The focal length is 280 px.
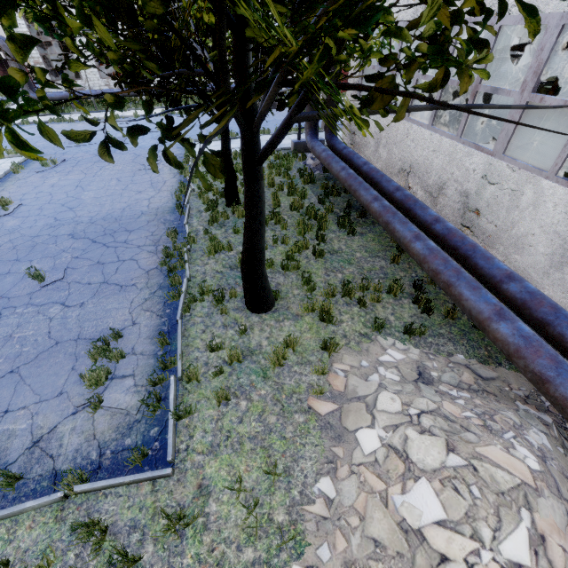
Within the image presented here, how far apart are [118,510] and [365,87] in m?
6.10

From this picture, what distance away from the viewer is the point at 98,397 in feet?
16.6

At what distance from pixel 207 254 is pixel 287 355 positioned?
4.49 metres

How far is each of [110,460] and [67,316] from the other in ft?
13.0

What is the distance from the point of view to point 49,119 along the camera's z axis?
72.4ft

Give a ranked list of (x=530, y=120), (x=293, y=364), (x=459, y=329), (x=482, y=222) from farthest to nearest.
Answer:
(x=530, y=120) → (x=482, y=222) → (x=459, y=329) → (x=293, y=364)

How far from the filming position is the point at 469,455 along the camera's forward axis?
3.60m

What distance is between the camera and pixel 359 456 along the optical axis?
13.8 feet

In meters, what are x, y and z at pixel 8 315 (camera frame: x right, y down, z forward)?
(-6.71, 0.77, 6.92)

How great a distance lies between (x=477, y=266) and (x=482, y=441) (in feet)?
12.7

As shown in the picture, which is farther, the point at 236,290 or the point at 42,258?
the point at 42,258

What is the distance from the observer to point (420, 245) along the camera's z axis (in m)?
6.66

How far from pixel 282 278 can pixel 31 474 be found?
600cm

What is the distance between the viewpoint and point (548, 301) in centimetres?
515

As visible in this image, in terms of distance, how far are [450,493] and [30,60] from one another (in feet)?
138

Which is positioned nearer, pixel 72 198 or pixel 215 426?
pixel 215 426

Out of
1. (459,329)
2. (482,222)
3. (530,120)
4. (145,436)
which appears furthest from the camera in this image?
(530,120)

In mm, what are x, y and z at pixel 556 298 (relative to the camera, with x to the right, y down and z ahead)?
(5657, 305, 5906)

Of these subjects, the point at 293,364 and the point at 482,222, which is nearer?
the point at 293,364

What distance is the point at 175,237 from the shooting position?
9.27m

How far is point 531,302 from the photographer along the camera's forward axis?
527 centimetres

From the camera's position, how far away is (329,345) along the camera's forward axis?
5992 millimetres

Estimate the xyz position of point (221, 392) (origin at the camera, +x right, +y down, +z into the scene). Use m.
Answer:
(-1.13, 1.96, 5.12)
